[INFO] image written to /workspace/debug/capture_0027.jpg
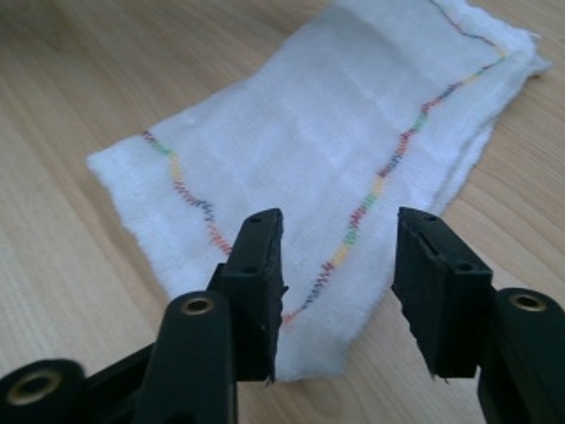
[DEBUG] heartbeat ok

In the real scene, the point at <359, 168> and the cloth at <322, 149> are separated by 2.2cm, point to point.
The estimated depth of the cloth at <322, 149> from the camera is 20.0cm.
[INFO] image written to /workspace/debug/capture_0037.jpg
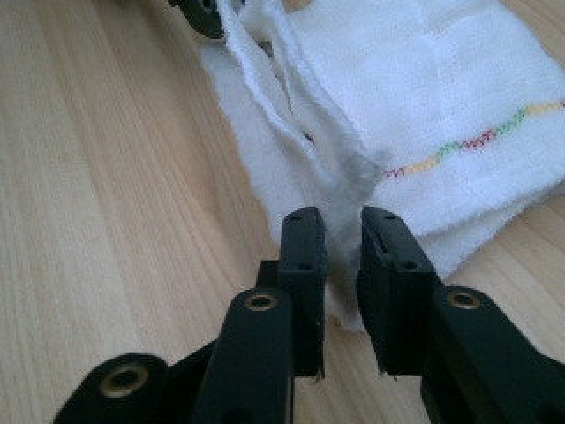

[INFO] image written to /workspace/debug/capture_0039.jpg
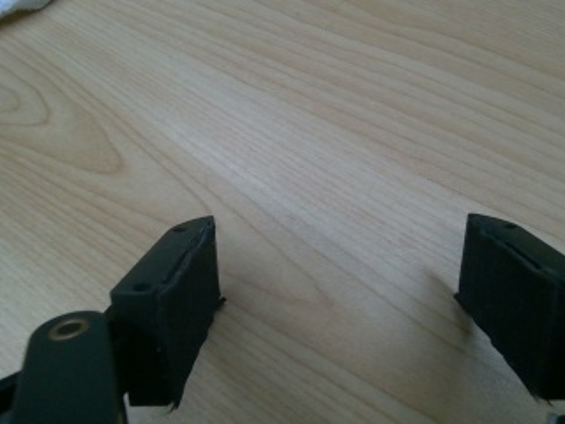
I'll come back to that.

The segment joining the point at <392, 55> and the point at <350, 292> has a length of 10.4cm.
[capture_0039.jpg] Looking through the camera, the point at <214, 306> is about 10.5cm away.
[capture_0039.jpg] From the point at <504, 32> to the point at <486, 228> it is 13.1cm.
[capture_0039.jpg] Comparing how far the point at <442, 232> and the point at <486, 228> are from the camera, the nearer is the point at <486, 228>.
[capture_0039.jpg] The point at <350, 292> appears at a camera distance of 10.9cm.
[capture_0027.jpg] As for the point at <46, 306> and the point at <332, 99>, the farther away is the point at <332, 99>.
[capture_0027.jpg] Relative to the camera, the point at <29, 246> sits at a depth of 16.9cm.
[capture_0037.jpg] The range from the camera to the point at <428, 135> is 13.8cm.
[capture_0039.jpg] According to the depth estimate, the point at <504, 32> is 16.4cm from the camera.
